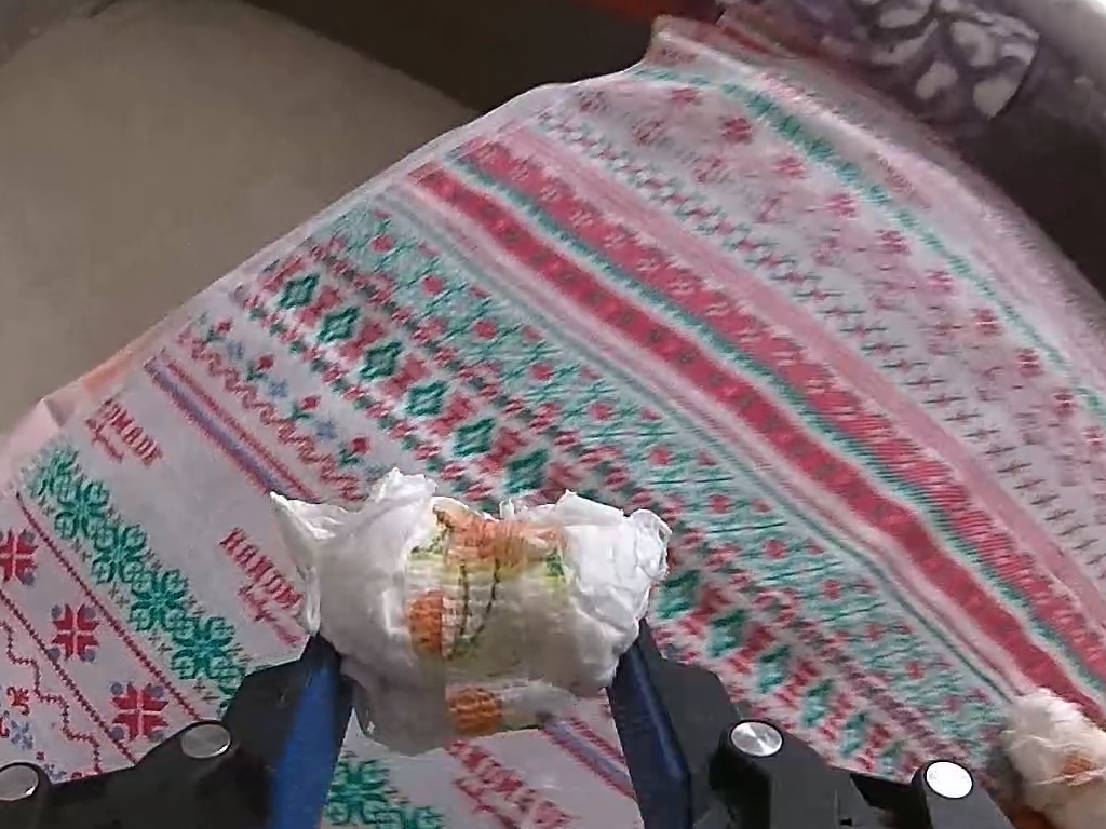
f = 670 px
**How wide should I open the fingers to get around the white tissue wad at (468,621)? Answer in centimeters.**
Approx. 3.7 cm.

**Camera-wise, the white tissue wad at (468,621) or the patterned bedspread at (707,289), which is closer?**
The white tissue wad.

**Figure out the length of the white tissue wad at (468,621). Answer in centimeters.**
Approx. 6.0 cm.

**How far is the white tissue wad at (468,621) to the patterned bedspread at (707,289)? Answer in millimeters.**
Approx. 176 mm.

